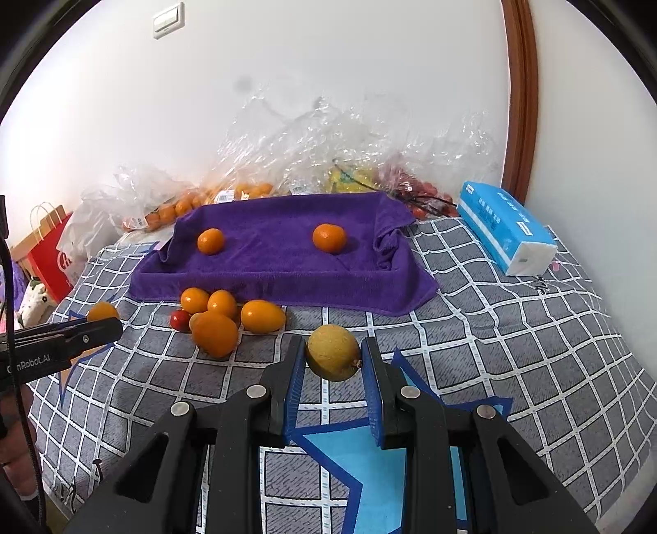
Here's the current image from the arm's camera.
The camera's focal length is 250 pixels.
What's the grasp width for the orange near (x=329, y=238)? I need it in centimeters. A rough figure will do. Leave out the unit.
Answer:
4
Is the yellow-green fruit near (x=334, y=351) nearer the camera than the blue tissue pack, or is it the reverse?
Answer:
yellow-green fruit
Please give distance of the towel near (x=270, y=258) from the blue tissue pack near (x=523, y=249). I need it in centimeters. A rough figure will do. Leave out the unit.
Answer:
32
